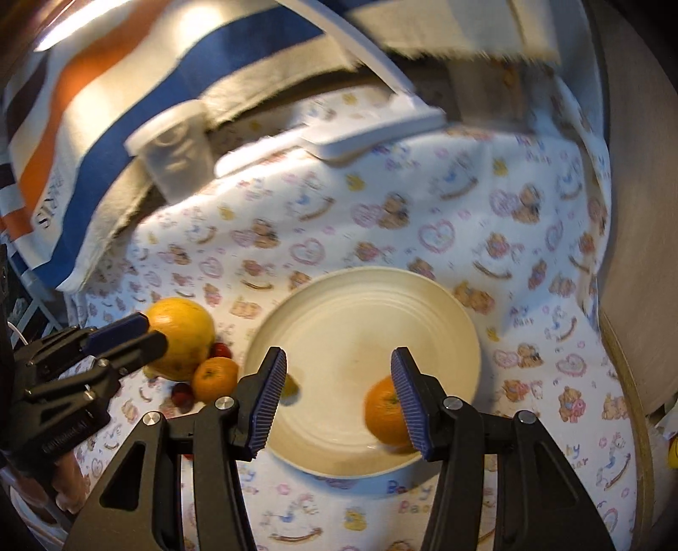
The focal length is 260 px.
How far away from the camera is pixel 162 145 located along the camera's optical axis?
202mm

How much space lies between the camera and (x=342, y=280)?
26.6cm

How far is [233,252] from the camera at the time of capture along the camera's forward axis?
279mm

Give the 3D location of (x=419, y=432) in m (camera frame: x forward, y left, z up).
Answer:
(0.070, -0.025, -0.046)

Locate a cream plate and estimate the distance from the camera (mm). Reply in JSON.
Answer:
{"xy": [364, 280], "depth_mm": 261}

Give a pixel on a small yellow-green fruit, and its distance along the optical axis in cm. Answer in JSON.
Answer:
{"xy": [292, 388], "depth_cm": 20.3}

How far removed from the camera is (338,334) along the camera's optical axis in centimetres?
23.7

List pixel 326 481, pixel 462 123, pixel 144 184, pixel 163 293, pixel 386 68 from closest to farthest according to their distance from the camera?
pixel 326 481, pixel 386 68, pixel 462 123, pixel 144 184, pixel 163 293

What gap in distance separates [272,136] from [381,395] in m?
0.28

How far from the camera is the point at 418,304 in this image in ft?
0.75

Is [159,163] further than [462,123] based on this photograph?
Yes

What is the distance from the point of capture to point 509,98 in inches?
5.63

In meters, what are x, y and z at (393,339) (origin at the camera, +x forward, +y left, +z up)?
(0.217, -0.047, -0.046)

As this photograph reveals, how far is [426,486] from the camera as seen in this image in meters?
0.13

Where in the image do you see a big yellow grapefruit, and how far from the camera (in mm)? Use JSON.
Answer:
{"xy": [182, 335], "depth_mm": 199}

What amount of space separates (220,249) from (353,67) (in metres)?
0.25

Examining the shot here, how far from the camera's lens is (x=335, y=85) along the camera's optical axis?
0.24 m

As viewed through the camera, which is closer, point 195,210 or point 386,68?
point 386,68

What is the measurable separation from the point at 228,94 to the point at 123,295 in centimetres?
39.8

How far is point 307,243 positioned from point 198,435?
0.22 m
